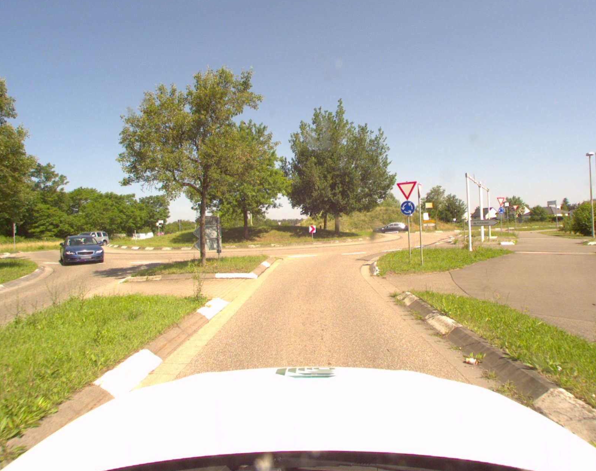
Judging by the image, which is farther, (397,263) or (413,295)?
(397,263)

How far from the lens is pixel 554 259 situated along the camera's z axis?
14554 millimetres

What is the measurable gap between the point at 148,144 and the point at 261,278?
585 centimetres

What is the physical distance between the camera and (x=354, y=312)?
672 centimetres

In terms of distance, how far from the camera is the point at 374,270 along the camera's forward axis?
39.5ft

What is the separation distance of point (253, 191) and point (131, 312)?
20.7 m

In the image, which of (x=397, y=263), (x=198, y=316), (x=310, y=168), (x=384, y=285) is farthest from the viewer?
(x=310, y=168)

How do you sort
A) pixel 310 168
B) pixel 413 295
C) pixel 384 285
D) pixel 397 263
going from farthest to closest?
pixel 310 168
pixel 397 263
pixel 384 285
pixel 413 295

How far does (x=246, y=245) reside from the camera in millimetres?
24926

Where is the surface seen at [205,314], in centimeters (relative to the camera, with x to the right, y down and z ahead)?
(-161, 136, 640)

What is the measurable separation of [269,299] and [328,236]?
919 inches

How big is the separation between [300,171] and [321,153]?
2.76 meters

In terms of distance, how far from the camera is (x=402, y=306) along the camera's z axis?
23.5ft

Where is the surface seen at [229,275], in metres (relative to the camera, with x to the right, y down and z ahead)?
(-2.17, 1.23, 11.57)

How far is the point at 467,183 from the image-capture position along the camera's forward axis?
18425 mm

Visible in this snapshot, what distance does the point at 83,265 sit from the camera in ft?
58.3

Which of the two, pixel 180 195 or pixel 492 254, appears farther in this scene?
pixel 492 254

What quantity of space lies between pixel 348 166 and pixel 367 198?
596cm

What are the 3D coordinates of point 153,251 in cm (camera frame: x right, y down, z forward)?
(-974, 103, 2466)

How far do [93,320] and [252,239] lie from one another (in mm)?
22821

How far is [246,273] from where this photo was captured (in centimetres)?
1159

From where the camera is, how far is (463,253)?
16.7m

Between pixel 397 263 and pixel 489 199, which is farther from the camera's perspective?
pixel 489 199
